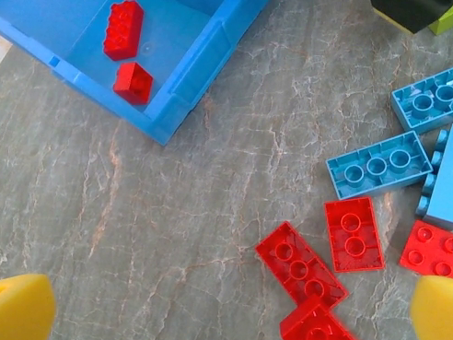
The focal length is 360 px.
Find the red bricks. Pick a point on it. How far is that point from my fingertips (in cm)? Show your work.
Where the fingertips would meet: at (231, 291), depth ≈ 9.4 cm
Red bricks: at (300, 263), depth ≈ 25.5 cm
Ahead = object depth - fingertip depth = 25.5 - 9.4 = 16.1 cm
Right of the fingertips ≈ 5.1 cm
Down from the fingertips ≈ 4.0 cm
Distance = √(ahead² + right² + down²) = √(16.1² + 5.1² + 4.0²) = 17.4 cm
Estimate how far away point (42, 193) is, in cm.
39.4
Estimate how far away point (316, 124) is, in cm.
30.2
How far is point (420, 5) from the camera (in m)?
0.217
